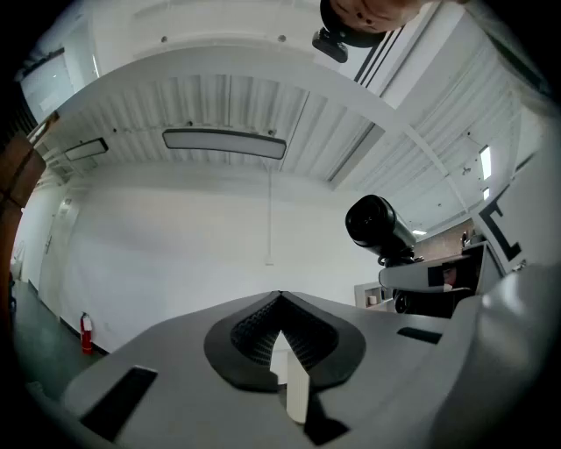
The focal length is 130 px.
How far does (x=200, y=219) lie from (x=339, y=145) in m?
1.839

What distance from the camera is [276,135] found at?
4.356ft

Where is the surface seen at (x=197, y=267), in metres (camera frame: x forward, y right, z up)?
(1.088, -0.774, -0.390)

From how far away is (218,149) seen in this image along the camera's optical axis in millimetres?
1096

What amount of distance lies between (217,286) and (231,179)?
1.247 m

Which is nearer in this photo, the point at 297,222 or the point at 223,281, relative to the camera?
the point at 223,281

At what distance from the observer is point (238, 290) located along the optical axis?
1105mm

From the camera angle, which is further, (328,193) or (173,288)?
(328,193)

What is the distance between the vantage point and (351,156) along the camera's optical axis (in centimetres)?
151.7

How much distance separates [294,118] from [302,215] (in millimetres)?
1093

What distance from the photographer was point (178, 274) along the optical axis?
39.71 inches

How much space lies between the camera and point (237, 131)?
1.007 meters

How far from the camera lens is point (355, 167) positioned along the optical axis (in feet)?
4.935

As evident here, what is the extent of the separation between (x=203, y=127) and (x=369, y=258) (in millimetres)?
2642

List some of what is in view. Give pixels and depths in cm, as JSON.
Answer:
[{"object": "hair dryer", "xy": [376, 223], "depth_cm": 13.0}]

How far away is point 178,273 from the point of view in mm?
1015

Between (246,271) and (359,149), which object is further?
(359,149)

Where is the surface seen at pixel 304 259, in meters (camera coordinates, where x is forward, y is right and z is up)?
(1.385, 0.257, -0.364)
